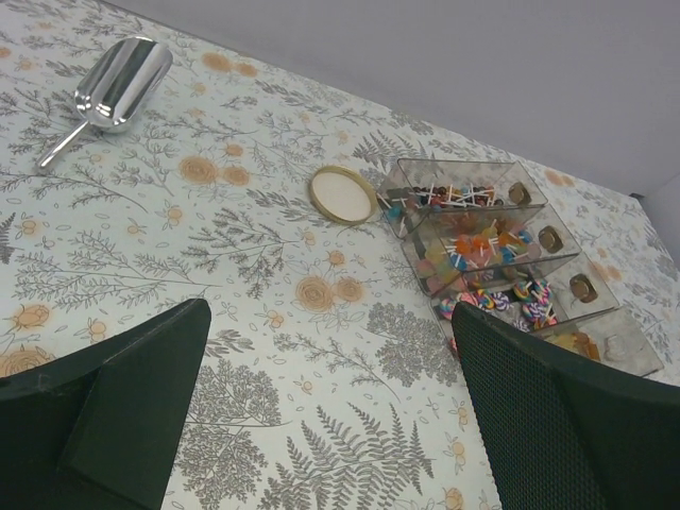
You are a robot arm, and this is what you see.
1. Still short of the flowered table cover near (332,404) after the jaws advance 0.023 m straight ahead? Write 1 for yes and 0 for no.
1
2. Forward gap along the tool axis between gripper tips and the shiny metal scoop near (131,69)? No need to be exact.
0.33 m
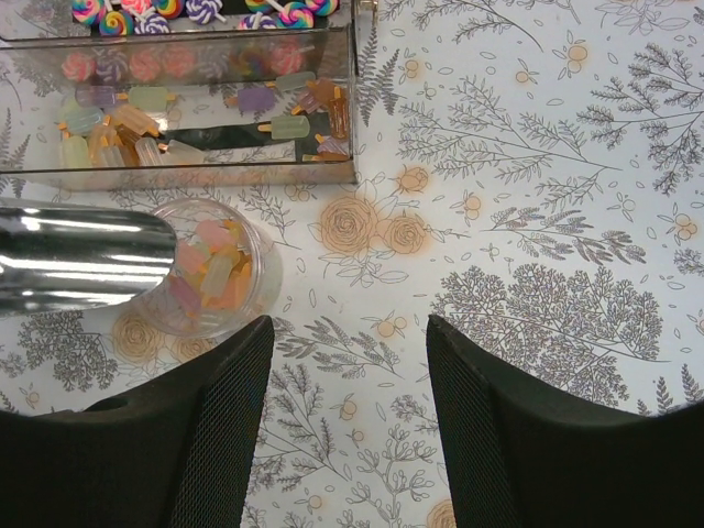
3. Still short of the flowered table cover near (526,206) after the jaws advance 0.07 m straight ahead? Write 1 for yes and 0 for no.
1
